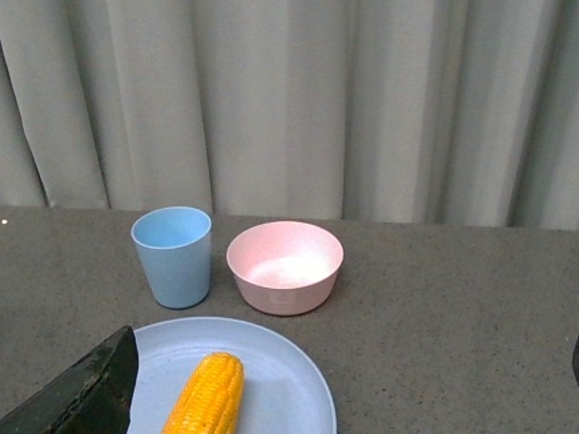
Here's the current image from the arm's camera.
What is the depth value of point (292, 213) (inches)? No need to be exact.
27 inches
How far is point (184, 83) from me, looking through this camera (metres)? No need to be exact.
0.62 metres
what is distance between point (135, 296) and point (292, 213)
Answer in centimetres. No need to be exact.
23 centimetres
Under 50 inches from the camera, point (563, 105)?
Yes
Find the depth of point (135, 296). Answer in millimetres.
562 millimetres
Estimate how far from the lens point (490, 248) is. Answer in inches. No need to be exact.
25 inches
